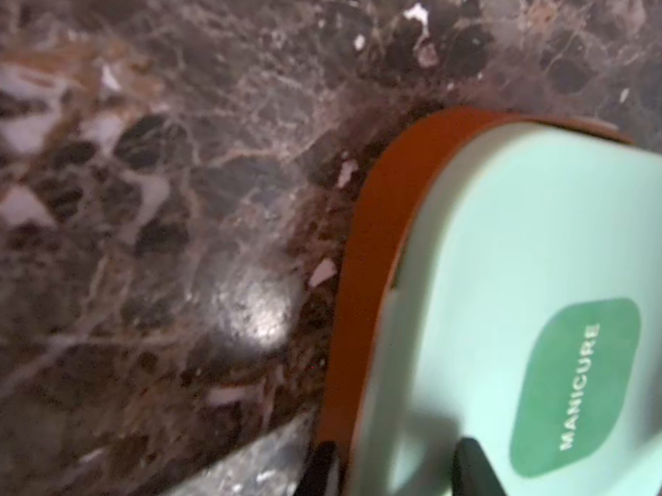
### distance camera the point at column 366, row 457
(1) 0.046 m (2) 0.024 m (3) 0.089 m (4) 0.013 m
3

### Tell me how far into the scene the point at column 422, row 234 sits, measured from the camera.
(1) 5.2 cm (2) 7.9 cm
2

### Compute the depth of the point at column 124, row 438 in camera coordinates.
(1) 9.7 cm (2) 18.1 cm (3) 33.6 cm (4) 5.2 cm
1

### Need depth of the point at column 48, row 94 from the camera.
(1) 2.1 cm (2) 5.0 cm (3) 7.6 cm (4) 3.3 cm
3

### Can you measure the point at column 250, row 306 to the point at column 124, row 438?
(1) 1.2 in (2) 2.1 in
1

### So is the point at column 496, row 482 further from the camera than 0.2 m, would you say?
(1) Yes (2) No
2

